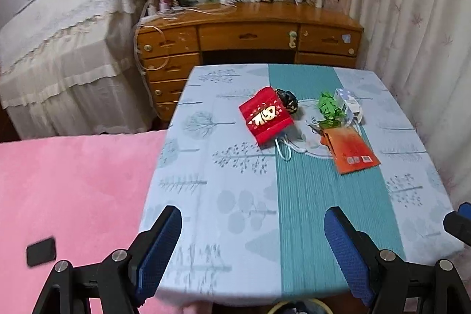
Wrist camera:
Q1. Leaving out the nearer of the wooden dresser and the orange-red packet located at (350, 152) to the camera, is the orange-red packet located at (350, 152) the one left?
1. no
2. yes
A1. 1

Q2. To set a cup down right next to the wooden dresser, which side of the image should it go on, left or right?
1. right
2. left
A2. 1

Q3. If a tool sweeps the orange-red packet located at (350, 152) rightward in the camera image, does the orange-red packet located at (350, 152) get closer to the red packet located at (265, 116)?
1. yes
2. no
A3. 2

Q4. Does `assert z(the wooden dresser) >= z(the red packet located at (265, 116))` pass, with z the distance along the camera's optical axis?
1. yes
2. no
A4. 1

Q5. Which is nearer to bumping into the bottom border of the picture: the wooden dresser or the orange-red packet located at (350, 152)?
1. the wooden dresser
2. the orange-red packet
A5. 2

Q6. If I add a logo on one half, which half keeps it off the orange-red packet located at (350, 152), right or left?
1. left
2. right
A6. 1

